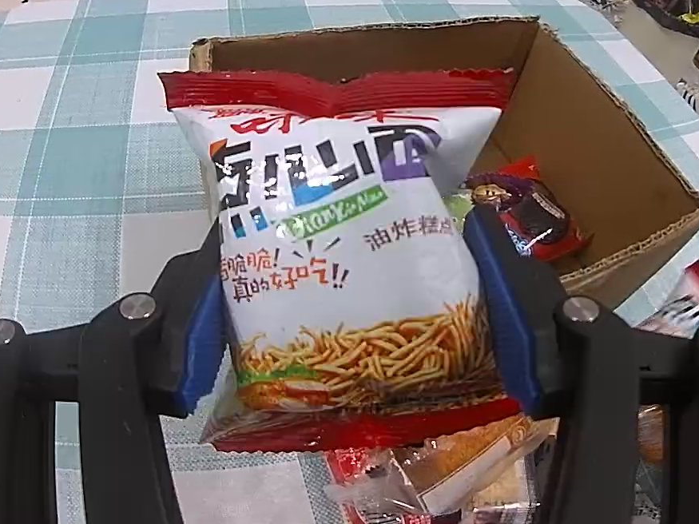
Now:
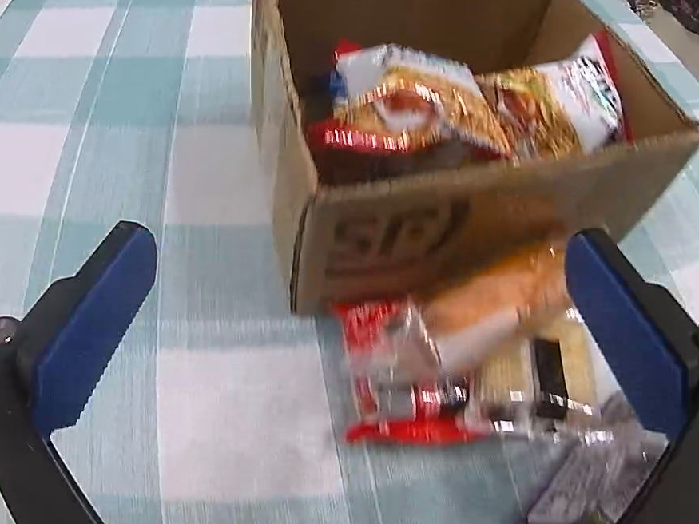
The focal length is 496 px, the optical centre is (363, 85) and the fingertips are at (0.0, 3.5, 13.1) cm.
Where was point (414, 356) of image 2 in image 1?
[399, 496]
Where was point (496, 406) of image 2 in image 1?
[490, 517]
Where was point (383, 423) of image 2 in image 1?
out of view
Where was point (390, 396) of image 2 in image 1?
[378, 521]
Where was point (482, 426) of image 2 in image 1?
out of view
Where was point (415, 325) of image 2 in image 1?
[397, 475]
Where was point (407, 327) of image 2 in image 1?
[388, 475]
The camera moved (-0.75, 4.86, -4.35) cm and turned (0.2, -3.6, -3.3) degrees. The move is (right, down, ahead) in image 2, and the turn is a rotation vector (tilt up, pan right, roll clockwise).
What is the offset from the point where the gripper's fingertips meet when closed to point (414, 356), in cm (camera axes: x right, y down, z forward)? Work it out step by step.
In image 1: (399, 496)
Lens distortion: too large to triangulate
Depth ≈ 19.5 cm
Right of the camera ≈ 2.3 cm
Down from the camera ≈ 12.0 cm
Offset = (right, down, depth) - fingertips = (2.3, 12.0, 19.5) - (0.0, 3.5, 13.1) = (2.3, 8.5, 6.4) cm
Between the fingers? no
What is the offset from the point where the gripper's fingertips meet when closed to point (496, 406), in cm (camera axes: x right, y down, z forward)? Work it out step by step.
In image 1: (490, 517)
Lens distortion: too large to triangulate
Depth ≈ 19.5 cm
Right of the camera ≈ 6.4 cm
Down from the camera ≈ 15.5 cm
Offset = (right, down, depth) - fingertips = (6.4, 15.5, 19.5) - (0.0, 3.5, 13.1) = (6.4, 12.0, 6.4) cm
Between the fingers? no
